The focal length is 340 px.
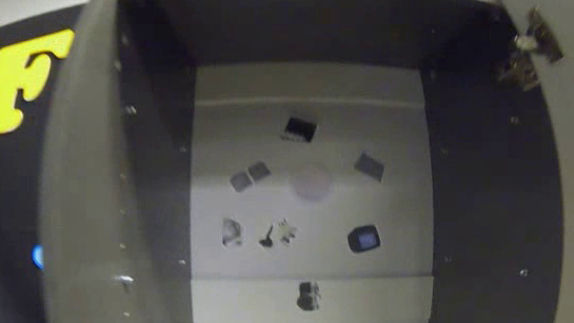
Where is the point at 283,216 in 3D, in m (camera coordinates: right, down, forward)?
(-0.004, 0.084, 0.461)

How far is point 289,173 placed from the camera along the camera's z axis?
0.478 meters

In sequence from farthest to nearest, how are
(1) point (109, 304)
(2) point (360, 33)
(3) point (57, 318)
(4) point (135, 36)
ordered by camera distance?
1. (2) point (360, 33)
2. (4) point (135, 36)
3. (1) point (109, 304)
4. (3) point (57, 318)

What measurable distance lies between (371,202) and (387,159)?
7.7 centimetres

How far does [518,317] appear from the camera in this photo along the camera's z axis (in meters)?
0.233

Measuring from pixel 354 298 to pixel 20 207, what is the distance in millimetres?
681

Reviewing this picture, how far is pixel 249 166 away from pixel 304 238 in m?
0.137

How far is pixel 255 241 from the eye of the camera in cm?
44.9

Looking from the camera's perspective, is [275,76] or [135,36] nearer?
[135,36]

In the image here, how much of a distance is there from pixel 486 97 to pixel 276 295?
1.260 feet

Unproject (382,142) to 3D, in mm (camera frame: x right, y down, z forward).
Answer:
(138, -36, 494)

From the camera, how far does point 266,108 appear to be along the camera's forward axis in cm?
50.3

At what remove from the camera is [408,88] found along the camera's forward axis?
20.28 inches

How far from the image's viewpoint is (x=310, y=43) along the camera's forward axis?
44.7 cm

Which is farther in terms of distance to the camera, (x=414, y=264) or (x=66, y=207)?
(x=414, y=264)

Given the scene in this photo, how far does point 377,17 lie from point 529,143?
0.223 meters

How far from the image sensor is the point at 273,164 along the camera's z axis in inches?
18.94

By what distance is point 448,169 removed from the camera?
16.67 inches

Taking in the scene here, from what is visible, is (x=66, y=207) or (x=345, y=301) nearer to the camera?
(x=66, y=207)

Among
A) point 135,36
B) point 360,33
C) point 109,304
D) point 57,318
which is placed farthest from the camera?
point 360,33

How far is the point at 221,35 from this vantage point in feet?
1.348

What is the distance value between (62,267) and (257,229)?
307 millimetres

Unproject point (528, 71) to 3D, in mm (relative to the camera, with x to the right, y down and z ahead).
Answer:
(204, -108, 240)
